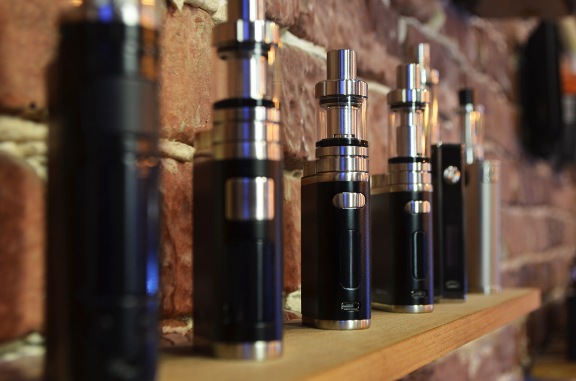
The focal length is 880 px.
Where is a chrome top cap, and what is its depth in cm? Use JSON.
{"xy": [341, 76], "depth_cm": 36.6}
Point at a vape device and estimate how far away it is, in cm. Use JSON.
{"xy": [338, 204], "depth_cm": 35.4}
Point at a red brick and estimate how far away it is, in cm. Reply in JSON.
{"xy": [175, 237], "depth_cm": 35.8}
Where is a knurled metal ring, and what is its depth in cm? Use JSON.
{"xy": [246, 32], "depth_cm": 30.4}
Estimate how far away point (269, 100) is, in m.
0.30
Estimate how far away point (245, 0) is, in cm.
30.7
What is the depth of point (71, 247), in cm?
26.1
